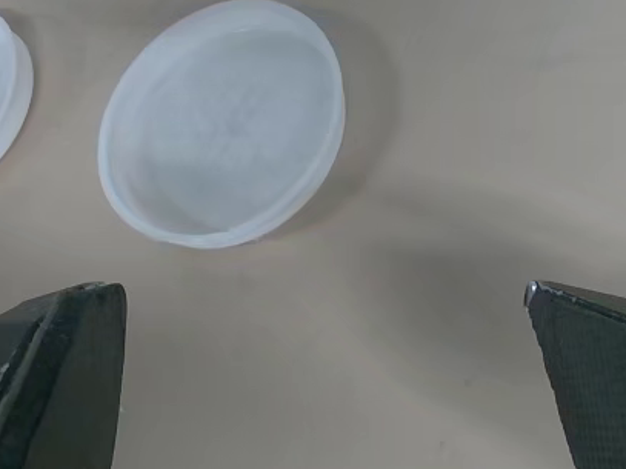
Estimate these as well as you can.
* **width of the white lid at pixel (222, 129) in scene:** 6.4 centimeters
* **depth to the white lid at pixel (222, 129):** 14.7 centimeters
